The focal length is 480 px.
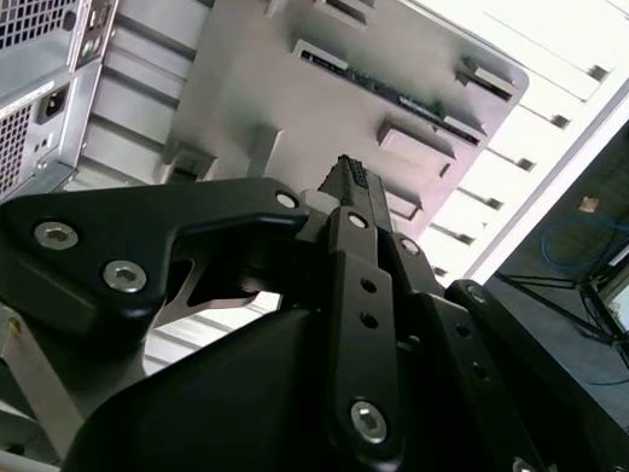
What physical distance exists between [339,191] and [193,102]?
23.2cm

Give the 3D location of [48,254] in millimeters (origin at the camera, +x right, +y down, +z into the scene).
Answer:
(-41, 3, 74)

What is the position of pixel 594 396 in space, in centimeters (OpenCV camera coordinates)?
(104.3, 59.8, 178.1)

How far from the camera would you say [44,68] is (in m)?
0.253

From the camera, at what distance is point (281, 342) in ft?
0.272

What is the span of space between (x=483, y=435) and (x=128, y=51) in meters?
0.345

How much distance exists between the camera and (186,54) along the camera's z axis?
334 millimetres

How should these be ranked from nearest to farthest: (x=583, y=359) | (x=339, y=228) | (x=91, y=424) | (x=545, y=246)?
(x=91, y=424)
(x=339, y=228)
(x=545, y=246)
(x=583, y=359)

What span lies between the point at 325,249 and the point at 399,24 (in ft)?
0.809

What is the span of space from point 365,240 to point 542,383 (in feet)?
0.162

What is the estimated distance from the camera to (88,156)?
1.249 ft

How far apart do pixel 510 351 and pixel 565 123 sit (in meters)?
0.302

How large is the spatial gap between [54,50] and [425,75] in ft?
0.752

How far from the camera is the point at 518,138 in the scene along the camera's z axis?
13.94 inches

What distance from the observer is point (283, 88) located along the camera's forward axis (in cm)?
33.6

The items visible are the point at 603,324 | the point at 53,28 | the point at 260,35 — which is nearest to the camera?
the point at 53,28

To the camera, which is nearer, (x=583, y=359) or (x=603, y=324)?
(x=603, y=324)

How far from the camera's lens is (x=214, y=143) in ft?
1.190

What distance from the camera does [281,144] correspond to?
1.180ft

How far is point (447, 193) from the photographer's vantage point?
14.83 inches

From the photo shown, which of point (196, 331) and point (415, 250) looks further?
point (196, 331)

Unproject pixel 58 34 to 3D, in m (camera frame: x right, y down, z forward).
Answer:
(-0.136, -0.107, 0.249)
